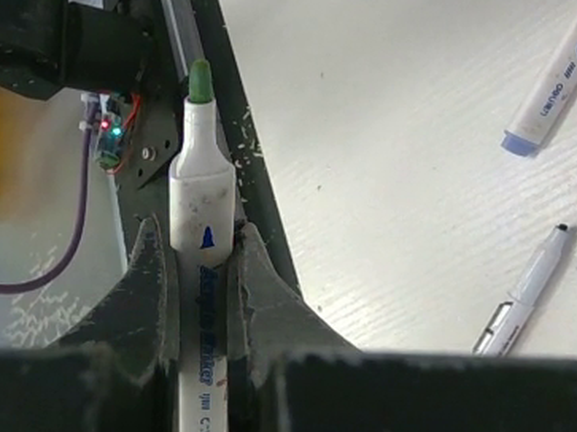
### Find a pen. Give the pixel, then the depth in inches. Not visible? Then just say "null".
[197, 150], 4.5 inches

